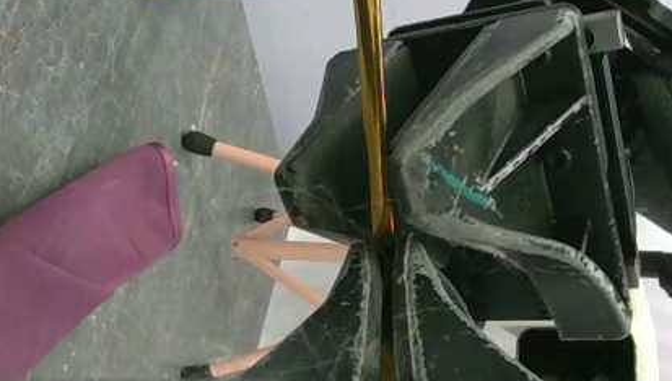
Prompt: The spot at (305, 334) vs the spot at (88, 212): is the first one farther from the camera?
[A] Yes
[B] No
Response: B

Prompt: The spot at (176, 222) vs the spot at (366, 199): is the first one farther from the camera?
[A] No
[B] Yes
Response: B

Prompt: The spot at (171, 204) vs the spot at (244, 280): is the first one farther from the camera?
[A] Yes
[B] No
Response: B

Prompt: What distance is there between the spot at (244, 280) and the spot at (171, 204)?
[A] 687 mm
[B] 457 mm
[C] 1033 mm
[D] 304 mm
Response: D

Prompt: From the camera, how far is the spot at (267, 93)?
[A] 934 mm
[B] 1424 mm
Response: A

